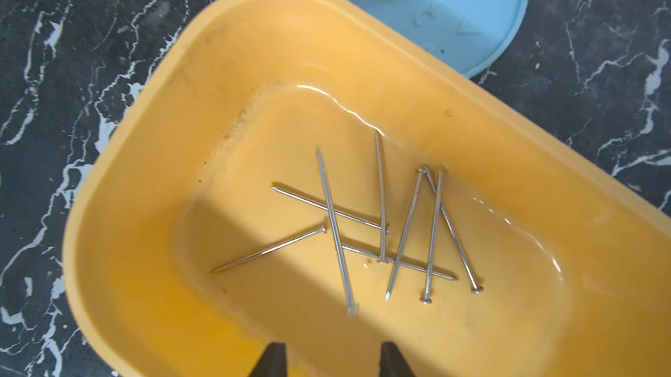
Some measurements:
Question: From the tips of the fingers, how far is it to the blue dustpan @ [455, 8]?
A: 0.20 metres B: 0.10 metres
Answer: A

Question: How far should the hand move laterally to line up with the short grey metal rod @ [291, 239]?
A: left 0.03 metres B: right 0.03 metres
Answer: A

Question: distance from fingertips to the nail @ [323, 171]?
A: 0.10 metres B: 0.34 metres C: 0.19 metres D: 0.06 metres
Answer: A

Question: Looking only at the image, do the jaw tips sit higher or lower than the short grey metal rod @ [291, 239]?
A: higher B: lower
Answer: B

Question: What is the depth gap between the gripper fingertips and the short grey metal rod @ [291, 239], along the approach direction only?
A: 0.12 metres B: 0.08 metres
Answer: B

